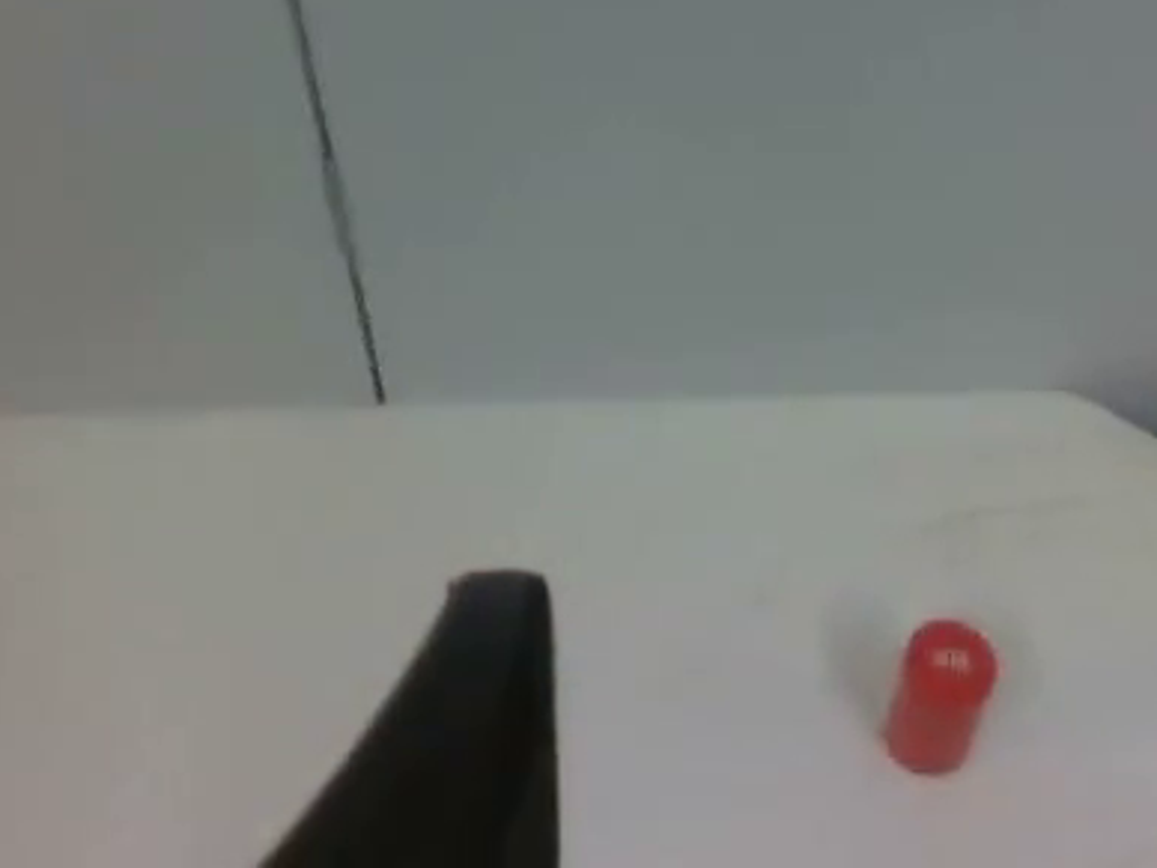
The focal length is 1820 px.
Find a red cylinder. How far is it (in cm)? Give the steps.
Location: (940, 696)
Endpoints: (898, 682), (982, 711)
Apparent span = √((982 − 898)² + (711 − 682)²) = 89 px
True span ≈ 2.7 cm
Distance = focal length × true span ÷ apparent span = 1820 × 2.7 ÷ 89 = 55.2 cm
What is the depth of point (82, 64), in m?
0.578
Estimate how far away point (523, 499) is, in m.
0.687
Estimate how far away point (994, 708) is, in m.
0.629
